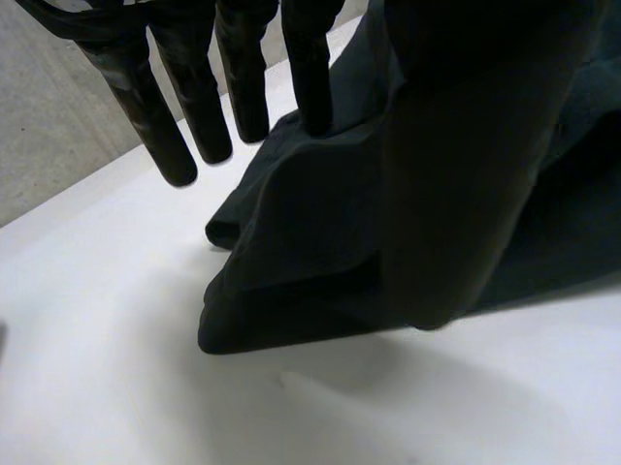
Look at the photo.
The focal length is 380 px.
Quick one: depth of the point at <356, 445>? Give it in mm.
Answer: The point at <356, 445> sits about 109 millimetres away.
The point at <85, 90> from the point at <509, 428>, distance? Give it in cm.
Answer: ~61.6 centimetres
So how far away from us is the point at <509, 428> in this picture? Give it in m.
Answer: Around 0.102 metres.
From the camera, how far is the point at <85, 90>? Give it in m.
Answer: The point at <85, 90> sits about 0.525 metres away.
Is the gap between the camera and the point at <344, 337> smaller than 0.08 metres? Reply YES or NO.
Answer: NO
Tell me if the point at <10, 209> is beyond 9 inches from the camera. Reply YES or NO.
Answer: YES
